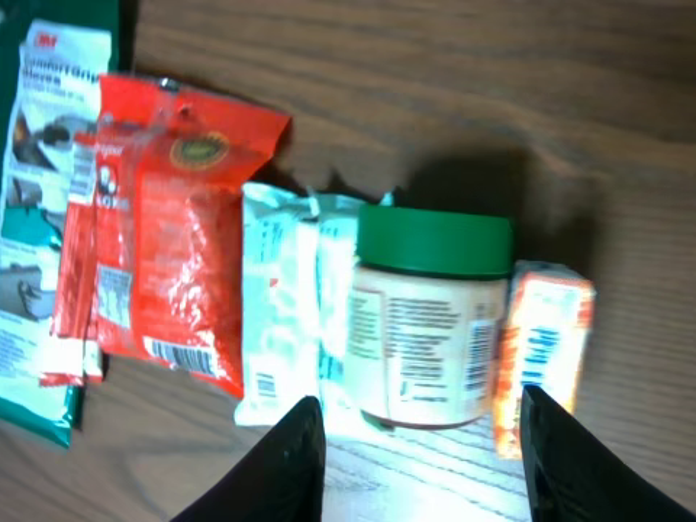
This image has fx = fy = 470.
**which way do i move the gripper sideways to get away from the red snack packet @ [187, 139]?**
Right.

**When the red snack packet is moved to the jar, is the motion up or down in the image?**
Down.

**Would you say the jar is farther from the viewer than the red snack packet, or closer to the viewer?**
Closer.

